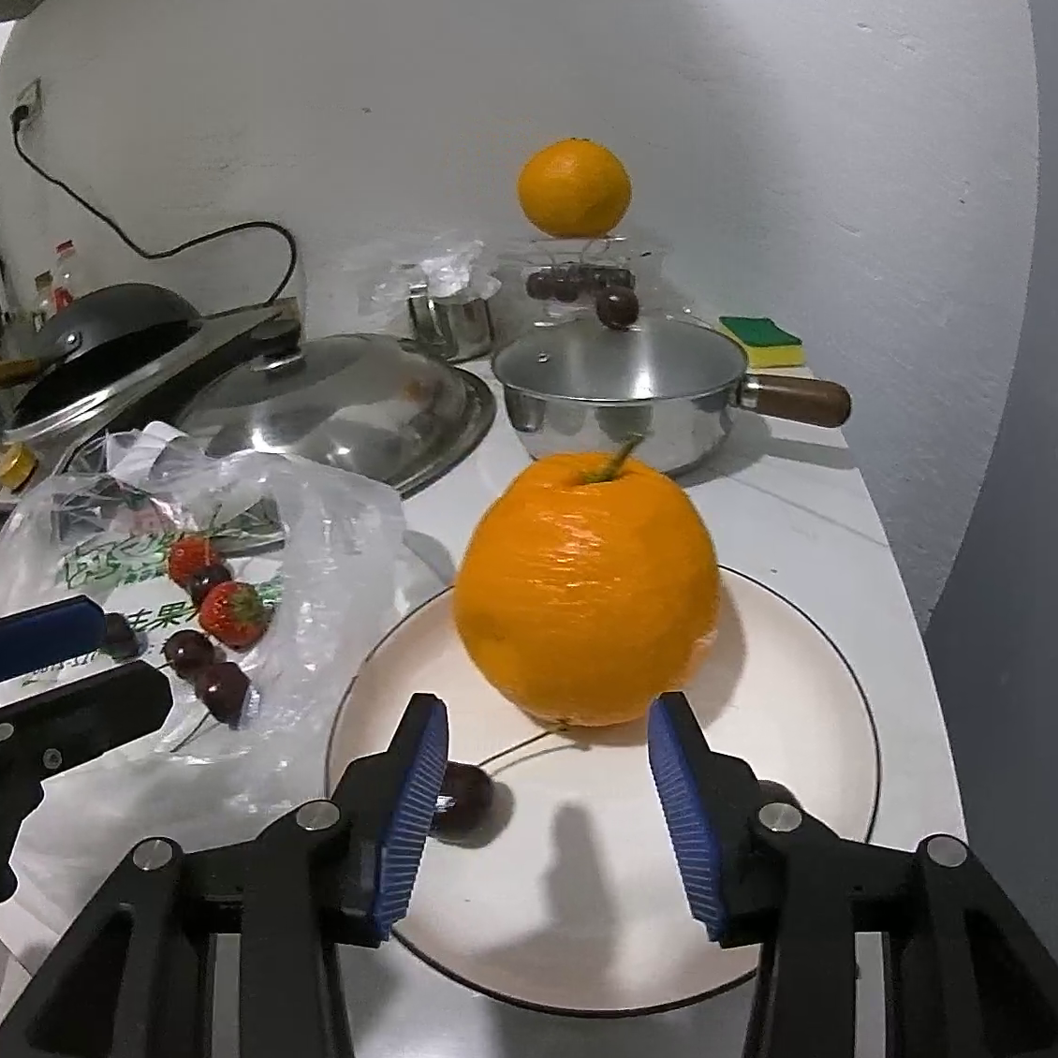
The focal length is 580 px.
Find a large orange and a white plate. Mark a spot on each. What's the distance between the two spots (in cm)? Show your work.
Large orange: at (583, 604), depth ≈ 16.1 cm
White plate: at (557, 917), depth ≈ 15.1 cm
Difference across the image ≈ 9.7 cm
Depth difference = 16.1 − 15.1 = 1.0 cm
Distance = √(difference across the image² + depth difference²) = √(9.7² + 1.0²) = 9.8 cm
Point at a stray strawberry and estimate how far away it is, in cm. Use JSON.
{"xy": [235, 612], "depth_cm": 25.2}
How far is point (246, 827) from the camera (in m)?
0.16
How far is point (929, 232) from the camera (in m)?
0.44
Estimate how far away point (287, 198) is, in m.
0.57
